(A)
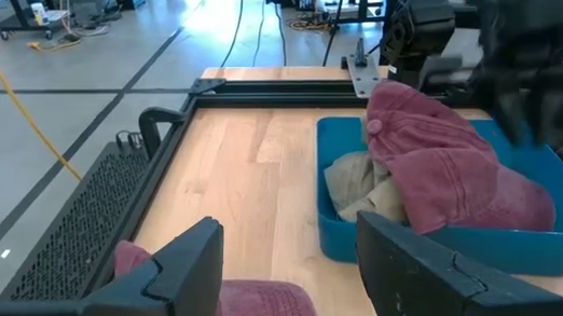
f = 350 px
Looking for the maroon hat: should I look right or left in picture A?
right

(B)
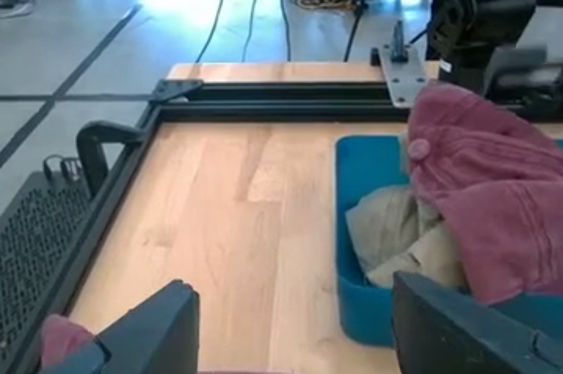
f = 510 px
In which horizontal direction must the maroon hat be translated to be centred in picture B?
left

